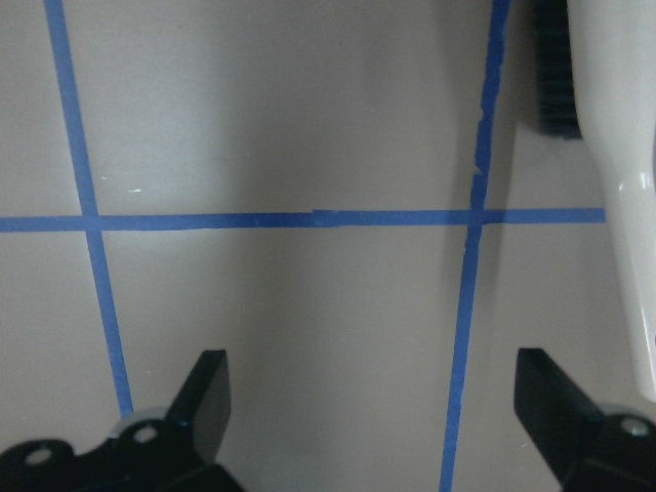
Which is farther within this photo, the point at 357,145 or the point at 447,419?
the point at 447,419

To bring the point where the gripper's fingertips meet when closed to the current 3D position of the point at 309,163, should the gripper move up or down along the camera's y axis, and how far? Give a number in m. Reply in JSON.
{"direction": "up", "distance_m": 0.087}

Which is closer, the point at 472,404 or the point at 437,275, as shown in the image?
the point at 437,275

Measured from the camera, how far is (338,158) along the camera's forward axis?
287 millimetres

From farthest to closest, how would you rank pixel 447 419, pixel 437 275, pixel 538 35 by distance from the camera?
pixel 447 419 → pixel 437 275 → pixel 538 35

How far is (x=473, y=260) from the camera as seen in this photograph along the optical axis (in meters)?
0.313

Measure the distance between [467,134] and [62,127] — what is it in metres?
0.237

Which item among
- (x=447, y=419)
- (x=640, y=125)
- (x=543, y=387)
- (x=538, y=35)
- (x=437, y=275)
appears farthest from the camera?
(x=447, y=419)

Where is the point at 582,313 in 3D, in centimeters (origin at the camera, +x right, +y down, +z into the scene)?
(16.8, 4.7, 32.7)

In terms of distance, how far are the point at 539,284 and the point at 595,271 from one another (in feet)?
0.121

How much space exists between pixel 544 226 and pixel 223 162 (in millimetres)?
204

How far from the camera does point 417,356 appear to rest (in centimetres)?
33.8

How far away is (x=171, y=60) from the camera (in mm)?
266

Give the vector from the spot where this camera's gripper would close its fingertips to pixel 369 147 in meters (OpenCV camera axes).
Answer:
(0.008, -0.097, 0.126)

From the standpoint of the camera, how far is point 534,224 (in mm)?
305

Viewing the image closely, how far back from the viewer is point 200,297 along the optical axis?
0.318 m

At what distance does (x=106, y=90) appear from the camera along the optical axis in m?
0.271

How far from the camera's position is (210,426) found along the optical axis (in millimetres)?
125

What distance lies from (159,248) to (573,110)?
26.5 cm

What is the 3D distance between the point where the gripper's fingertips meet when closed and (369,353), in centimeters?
18.1

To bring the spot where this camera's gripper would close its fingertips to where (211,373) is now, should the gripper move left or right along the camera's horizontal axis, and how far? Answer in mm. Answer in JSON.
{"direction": "left", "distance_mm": 45}

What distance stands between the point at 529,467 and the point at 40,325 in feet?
1.231

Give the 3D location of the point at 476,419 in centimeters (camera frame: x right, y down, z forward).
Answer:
(10.4, 13.1, 35.8)

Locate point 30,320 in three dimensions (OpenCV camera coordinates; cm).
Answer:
(-20.6, 5.1, 32.2)

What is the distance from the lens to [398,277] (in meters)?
0.316

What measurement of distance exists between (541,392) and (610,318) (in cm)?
24.6

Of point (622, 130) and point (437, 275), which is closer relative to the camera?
point (622, 130)
